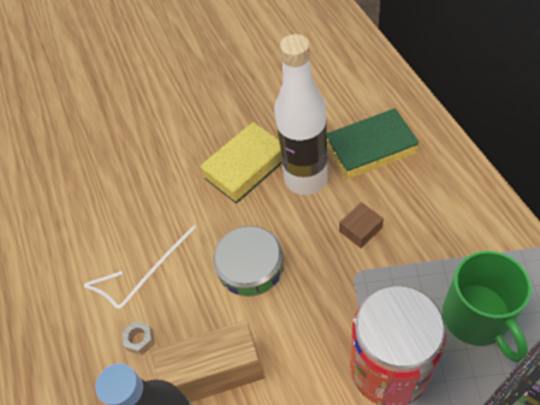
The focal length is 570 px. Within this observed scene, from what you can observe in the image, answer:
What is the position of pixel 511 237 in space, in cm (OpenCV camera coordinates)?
(30.0, 4.3, 69.9)

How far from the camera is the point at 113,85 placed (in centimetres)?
92.1

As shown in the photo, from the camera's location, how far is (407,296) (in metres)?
0.53

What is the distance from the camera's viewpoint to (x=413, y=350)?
0.50 m

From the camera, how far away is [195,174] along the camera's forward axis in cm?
80.5

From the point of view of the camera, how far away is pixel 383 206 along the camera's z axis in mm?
744

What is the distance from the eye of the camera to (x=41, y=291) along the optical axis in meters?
0.73

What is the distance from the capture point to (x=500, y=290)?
64.0 cm

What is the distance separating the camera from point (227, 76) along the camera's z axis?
35.68 inches

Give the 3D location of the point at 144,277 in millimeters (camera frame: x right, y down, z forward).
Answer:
(-158, 94, 717)

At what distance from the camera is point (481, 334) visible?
597 millimetres

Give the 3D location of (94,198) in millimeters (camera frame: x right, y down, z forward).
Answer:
(-245, -5, 800)
